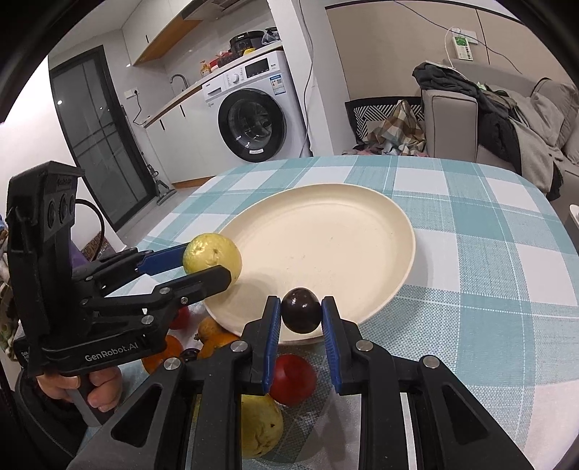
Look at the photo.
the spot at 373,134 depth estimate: 133.2 centimeters
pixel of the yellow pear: 261,427
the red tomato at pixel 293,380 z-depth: 10.6 centimeters
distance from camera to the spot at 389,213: 19.8 centimeters
